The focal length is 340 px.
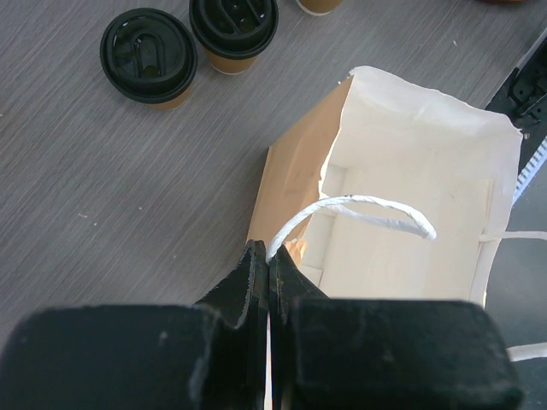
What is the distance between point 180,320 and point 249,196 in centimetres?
40.4

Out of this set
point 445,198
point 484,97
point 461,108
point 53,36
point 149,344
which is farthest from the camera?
point 484,97

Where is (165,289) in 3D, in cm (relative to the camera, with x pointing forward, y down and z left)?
(42.1, 10.4, 13.7)

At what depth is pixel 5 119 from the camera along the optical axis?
1.258 feet

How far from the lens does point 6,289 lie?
390 mm

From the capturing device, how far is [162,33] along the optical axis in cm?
31.1

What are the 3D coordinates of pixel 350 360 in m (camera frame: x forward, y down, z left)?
(0.031, 0.014, -0.007)

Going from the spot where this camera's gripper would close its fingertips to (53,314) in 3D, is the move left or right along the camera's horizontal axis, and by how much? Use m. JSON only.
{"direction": "left", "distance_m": 0.019}

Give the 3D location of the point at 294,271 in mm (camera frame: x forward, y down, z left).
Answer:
(105, 20, -6)

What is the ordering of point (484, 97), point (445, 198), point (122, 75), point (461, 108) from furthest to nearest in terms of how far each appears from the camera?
1. point (484, 97)
2. point (122, 75)
3. point (445, 198)
4. point (461, 108)

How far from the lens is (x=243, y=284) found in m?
0.093

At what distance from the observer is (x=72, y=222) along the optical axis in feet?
1.312

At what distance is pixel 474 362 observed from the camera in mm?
31

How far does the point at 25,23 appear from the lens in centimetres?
38.4

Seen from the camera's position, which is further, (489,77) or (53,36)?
(489,77)

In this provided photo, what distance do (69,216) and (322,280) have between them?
30.9 centimetres

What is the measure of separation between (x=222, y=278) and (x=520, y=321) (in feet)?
1.509

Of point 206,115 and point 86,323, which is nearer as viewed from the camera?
point 86,323

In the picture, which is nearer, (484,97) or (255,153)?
(255,153)

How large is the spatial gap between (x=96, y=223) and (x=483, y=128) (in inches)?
15.90

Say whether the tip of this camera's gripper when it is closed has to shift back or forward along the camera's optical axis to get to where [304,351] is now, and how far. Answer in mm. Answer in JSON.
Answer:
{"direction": "back", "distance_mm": 116}

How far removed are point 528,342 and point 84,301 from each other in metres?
0.640

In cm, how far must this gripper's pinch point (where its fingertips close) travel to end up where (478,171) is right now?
14.4

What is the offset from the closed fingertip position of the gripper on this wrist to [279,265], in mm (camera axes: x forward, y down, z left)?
(-39, 1, -5)

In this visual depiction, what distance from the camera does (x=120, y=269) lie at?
16.19 inches

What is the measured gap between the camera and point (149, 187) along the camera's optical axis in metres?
0.414

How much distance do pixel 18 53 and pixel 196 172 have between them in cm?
24.2
